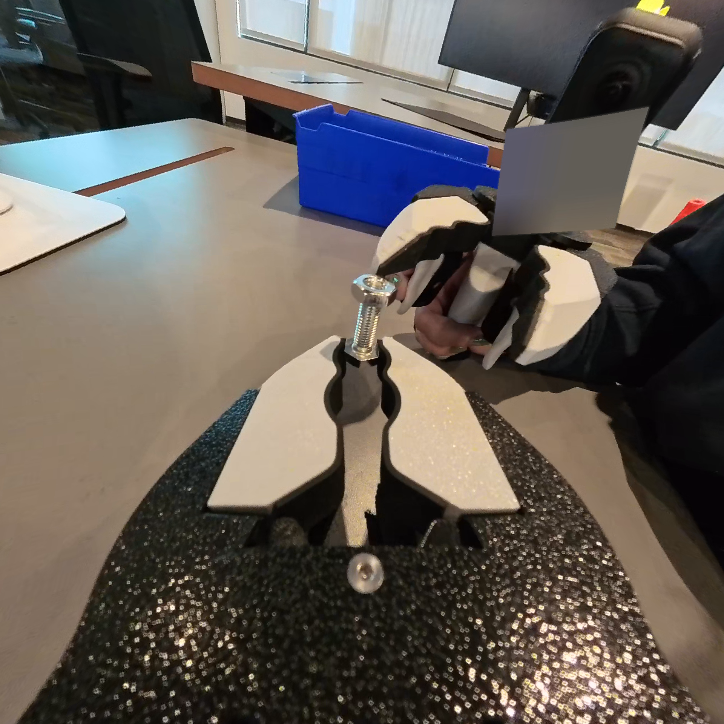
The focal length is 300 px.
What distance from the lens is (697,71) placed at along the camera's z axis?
187.3 centimetres

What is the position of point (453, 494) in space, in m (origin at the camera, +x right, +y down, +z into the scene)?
(0.020, 0.029, 0.066)

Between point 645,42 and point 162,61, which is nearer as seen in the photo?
point 645,42

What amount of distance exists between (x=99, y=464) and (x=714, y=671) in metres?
0.308

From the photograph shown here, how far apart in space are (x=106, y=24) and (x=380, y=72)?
3.090 metres

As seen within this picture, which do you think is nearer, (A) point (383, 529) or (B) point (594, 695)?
(B) point (594, 695)

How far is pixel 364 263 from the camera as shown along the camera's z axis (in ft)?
1.174

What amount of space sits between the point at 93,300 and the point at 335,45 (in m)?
4.278

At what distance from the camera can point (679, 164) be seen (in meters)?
3.050

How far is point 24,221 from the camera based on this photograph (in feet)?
0.911

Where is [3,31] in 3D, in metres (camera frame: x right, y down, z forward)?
(-2.429, -2.237, 2.059)

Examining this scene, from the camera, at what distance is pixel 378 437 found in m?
0.194

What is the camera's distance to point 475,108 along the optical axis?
122.69 inches

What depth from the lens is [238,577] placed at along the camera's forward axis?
0.049 metres

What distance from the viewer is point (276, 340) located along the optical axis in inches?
9.38

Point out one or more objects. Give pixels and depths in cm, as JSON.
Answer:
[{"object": "grey tabletop", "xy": [157, 313], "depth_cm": 23.4}]

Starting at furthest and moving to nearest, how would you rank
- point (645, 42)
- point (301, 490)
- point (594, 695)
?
point (645, 42) > point (301, 490) > point (594, 695)

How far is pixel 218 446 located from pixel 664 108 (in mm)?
3307
